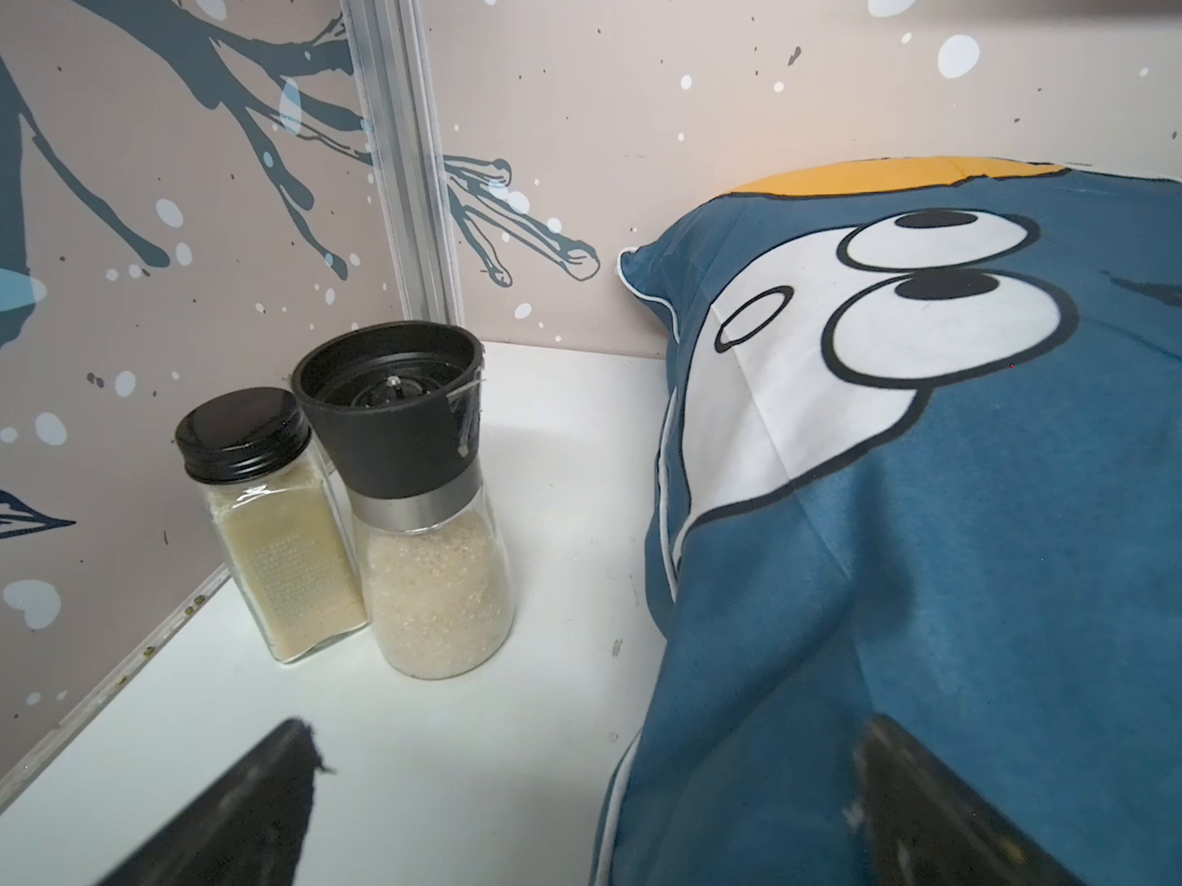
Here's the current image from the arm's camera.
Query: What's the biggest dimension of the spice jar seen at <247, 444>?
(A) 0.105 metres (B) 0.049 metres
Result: A
